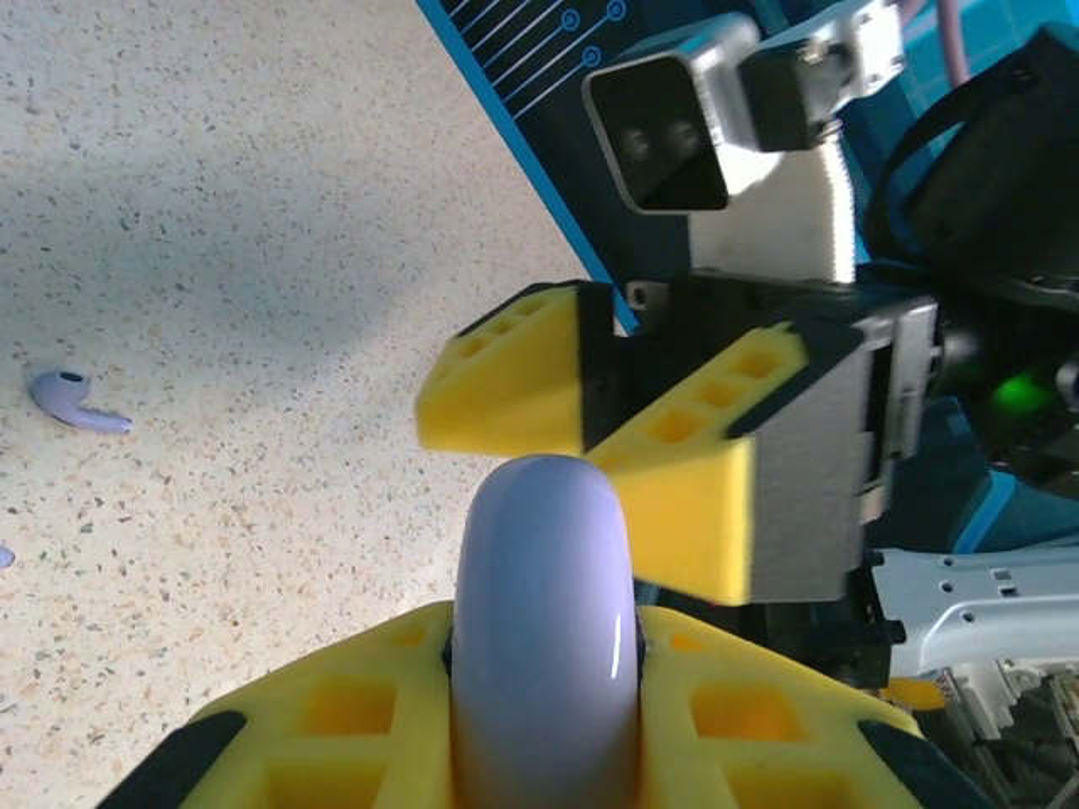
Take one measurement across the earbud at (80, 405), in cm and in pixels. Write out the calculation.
Actual size ≈ 1.5 cm
Edge pixels: (71, 425), (90, 386)
Apparent size = √((90 - 71)² + (425 - 386)²) = 43 px
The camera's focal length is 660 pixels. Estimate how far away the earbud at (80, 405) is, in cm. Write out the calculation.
Depth = focal length · actual size / apparent size = 660 · 1.5 / 43 = 23.0 cm
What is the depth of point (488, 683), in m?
0.064
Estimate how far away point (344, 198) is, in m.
0.388
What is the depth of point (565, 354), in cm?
20.2
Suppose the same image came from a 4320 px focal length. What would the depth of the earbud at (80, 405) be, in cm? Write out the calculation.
Depth = focal length · actual size / apparent size = 4320 · 1.5 / 43 = 150.7 cm
